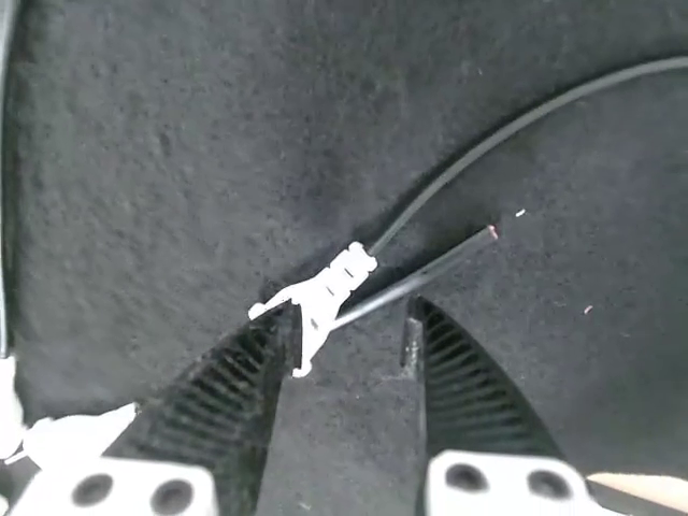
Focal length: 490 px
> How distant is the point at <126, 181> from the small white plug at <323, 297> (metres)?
About 0.063 metres, straight-line.
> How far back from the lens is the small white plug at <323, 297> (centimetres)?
The small white plug at <323, 297> sits about 14.1 centimetres away.
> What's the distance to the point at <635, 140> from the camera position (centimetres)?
It's about 11.9 centimetres away.
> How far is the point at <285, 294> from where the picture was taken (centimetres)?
Around 14.5 centimetres.
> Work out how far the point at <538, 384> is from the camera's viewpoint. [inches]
I'd estimate 6.1 inches.
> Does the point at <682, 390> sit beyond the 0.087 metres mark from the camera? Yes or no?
Yes
